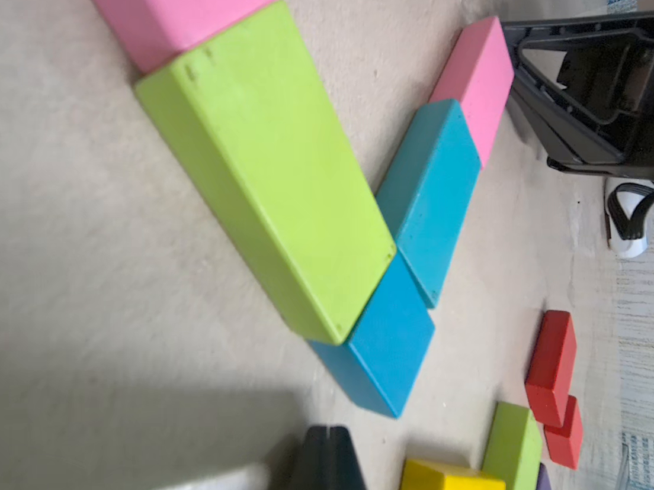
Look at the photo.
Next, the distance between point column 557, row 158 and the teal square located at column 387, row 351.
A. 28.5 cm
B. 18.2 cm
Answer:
B
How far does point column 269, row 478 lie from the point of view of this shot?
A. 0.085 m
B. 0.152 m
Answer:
A
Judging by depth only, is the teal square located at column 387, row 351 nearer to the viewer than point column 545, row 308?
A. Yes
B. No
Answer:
A
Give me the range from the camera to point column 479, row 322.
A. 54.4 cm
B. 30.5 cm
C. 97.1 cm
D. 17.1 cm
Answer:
D
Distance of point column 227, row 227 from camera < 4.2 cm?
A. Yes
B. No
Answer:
B
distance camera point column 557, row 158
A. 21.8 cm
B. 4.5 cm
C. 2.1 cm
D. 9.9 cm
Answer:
A
